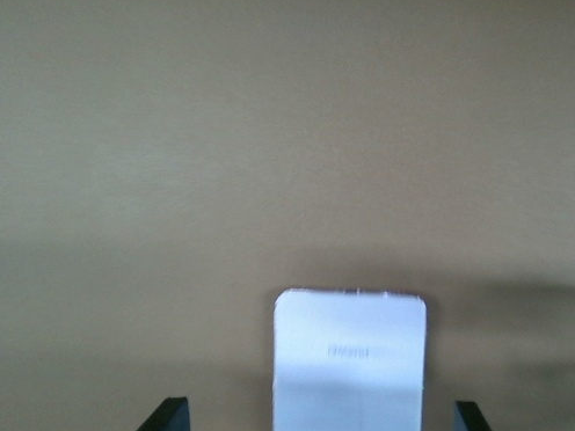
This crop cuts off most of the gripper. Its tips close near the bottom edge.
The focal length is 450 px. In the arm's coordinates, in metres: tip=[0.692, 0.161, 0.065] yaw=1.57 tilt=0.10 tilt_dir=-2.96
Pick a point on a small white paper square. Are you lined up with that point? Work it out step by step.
Small white paper square: pixel (348, 380)
Going straight down, the gripper lands at: (334, 370)
Gap right in the image ≈ 0.007 m
Gap up in the image ≈ -0.006 m
Image right, in the arm's axes = (cos(yaw), sin(yaw)) = (cos(1.57), sin(1.57)) = (0.001, 1.000)
Image up, in the arm's axes = (-sin(yaw), cos(yaw)) = (-1.000, 0.001)
Move = gap right * image right + gap up * image up = 0.007 * (0.001, 1.000) + (-0.006) * (-1.000, 0.001) = (0.006, 0.007) m
Target = tip + move = (0.692, 0.161) + (0.006, 0.007) = (0.698, 0.168) m
Length of the move = sqrt(0.006^2 + 0.007^2) = 0.009 m
Lined up (within 0.02 m)? 0.009 < 0.02, so yes
